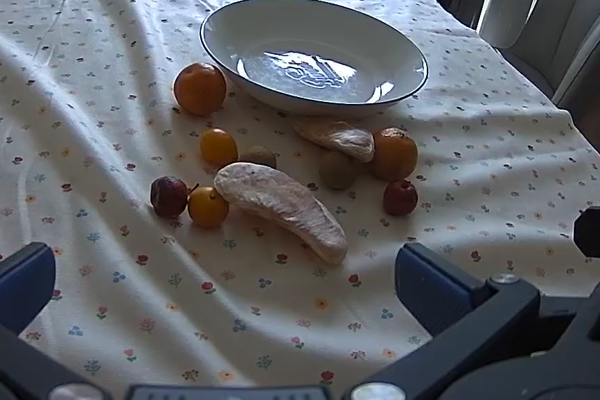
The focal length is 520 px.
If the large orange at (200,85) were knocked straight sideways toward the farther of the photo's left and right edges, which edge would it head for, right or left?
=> Right
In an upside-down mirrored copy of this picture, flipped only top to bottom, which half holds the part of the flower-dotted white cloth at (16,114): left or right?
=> Left
